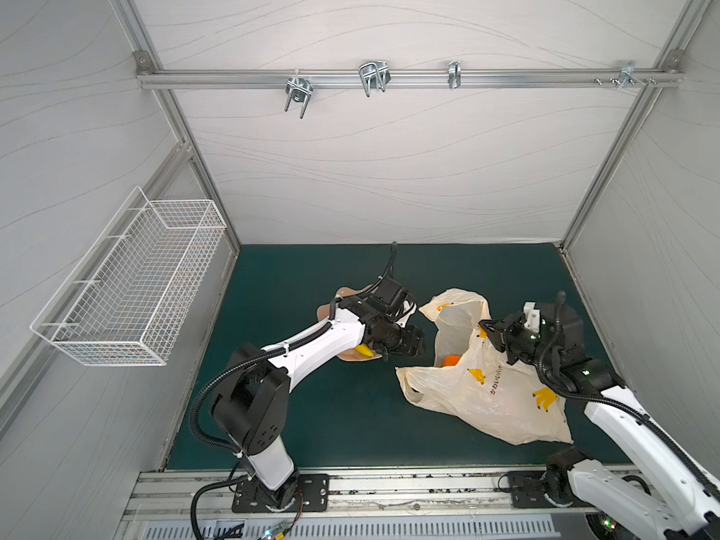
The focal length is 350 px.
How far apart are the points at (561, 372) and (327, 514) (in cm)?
55.8
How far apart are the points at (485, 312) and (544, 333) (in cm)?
19.2
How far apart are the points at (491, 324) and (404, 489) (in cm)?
41.2
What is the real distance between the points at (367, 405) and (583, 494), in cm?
49.0
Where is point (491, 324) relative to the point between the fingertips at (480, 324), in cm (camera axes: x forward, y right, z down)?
-2.1, 1.8, -0.2
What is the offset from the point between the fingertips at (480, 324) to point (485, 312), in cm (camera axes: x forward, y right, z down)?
0.3, 1.2, -2.7
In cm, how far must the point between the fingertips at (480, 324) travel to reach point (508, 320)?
9.9
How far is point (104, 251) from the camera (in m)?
0.67
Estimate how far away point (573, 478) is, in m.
0.63
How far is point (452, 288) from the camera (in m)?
0.87
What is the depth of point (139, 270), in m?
0.74
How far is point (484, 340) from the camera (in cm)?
75.2
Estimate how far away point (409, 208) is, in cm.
117.6
